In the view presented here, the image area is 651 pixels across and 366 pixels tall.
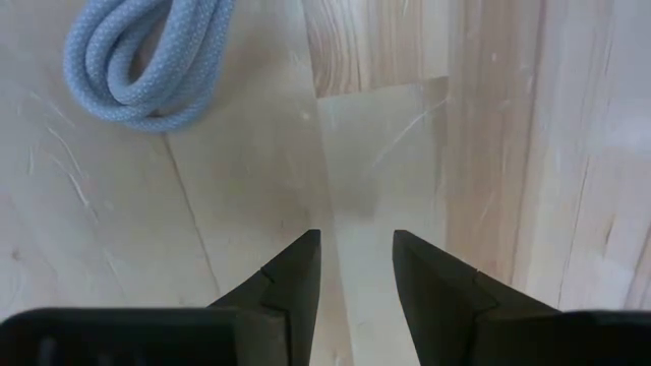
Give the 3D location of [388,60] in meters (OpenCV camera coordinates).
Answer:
(0.019, -0.038, 0.099)

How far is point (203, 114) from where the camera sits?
92mm

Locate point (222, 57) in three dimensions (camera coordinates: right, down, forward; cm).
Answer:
(-2.8, -3.4, 8.8)

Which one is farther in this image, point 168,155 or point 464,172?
point 464,172

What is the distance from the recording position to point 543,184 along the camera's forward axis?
132 millimetres

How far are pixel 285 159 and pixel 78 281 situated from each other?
2.91 inches

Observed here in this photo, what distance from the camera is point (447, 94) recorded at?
0.352 ft

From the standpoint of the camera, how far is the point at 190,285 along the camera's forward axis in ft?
0.362

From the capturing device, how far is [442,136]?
11.3cm

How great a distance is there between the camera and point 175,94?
0.077m

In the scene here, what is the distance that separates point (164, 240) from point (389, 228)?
7.6 cm

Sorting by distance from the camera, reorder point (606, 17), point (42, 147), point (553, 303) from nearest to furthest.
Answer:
point (42, 147), point (606, 17), point (553, 303)

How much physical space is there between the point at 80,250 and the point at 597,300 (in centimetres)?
22.9

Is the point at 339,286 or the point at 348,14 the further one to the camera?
the point at 339,286

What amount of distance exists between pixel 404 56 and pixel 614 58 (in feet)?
0.272

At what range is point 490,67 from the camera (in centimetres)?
10.8

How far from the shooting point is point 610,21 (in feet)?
0.368
